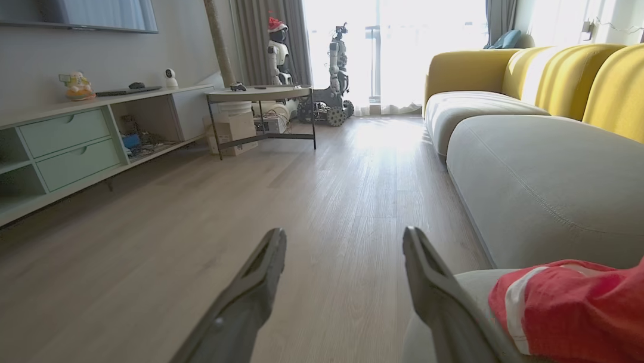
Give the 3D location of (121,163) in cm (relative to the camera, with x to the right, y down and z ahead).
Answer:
(-114.3, -9.9, 175.7)

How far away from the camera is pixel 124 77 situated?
2.16m

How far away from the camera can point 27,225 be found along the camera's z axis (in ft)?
5.10

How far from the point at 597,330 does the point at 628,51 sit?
156.4 centimetres

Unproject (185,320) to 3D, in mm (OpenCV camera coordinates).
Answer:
(-385, 394, 848)

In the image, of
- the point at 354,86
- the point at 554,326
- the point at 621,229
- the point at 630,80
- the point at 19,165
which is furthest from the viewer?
the point at 354,86

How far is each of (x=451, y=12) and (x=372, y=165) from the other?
8.580ft

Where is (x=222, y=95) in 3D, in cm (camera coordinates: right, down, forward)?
(-69.9, -60.8, 216.1)

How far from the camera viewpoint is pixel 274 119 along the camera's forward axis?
117.03 inches

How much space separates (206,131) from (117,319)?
1817 mm

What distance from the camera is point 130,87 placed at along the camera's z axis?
2.12m

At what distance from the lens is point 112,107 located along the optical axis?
6.842ft

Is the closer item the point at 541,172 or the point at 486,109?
the point at 541,172

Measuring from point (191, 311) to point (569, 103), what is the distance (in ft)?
6.31

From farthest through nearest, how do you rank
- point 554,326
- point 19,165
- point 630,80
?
point 19,165, point 630,80, point 554,326

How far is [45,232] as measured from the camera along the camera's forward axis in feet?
4.79

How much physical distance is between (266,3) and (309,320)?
379.5cm

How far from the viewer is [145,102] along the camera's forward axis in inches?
85.60

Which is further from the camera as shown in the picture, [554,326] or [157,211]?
[157,211]

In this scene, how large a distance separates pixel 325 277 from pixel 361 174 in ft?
3.23

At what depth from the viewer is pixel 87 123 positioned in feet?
5.11

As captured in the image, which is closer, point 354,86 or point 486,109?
point 486,109

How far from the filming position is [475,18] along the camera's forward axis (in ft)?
11.00
